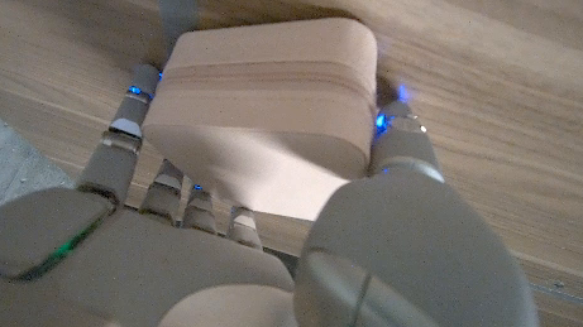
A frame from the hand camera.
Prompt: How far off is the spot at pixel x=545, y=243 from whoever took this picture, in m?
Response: ~0.261m

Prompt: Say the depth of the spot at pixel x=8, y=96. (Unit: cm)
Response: ~21.3cm

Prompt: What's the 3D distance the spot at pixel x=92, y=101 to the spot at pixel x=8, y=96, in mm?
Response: ~98mm

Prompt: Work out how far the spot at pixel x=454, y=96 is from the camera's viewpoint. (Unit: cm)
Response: ~13.5cm

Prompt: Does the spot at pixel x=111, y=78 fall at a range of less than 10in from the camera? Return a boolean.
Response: true

